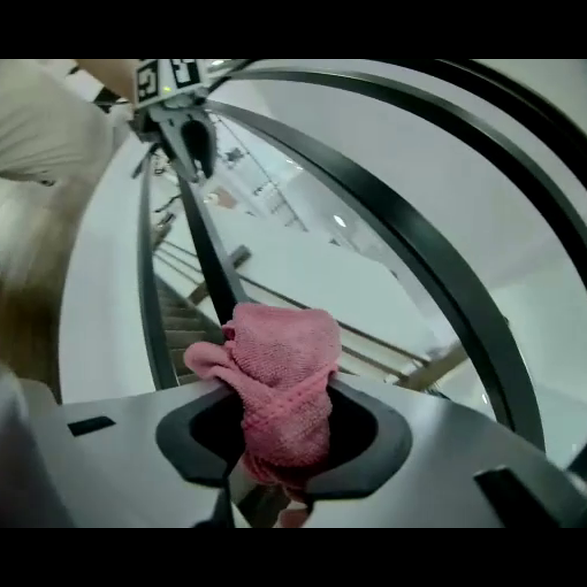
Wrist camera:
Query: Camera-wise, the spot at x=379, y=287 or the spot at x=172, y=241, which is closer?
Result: The spot at x=379, y=287
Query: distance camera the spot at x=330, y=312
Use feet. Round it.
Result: Around 5 ft
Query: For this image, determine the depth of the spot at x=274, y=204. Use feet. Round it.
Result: Around 21 ft
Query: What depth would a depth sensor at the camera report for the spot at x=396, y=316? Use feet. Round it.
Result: Around 5 ft
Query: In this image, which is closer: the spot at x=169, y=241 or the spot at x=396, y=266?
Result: The spot at x=169, y=241
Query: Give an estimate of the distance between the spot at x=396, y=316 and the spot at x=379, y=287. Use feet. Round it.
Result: Around 1 ft
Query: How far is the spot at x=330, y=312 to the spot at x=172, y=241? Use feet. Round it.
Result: Around 11 ft
